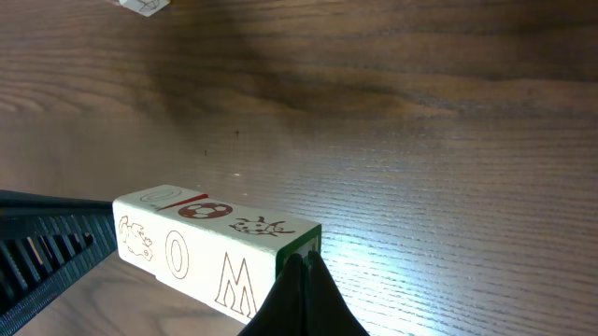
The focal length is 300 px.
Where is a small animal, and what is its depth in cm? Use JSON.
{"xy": [137, 242], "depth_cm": 12.4}
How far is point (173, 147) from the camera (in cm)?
28.3
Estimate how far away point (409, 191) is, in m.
0.20
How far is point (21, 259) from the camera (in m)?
0.12
